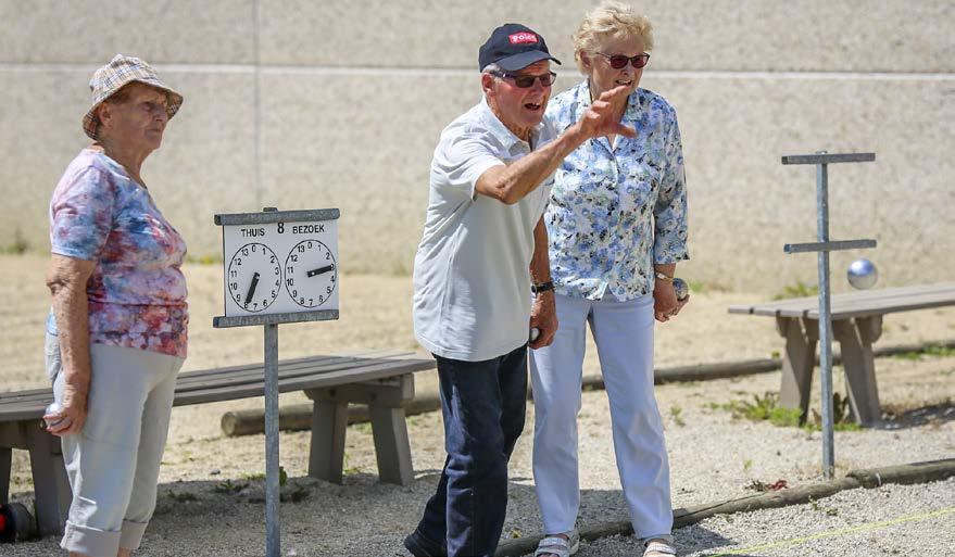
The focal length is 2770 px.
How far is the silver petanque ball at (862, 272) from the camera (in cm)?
1430.4
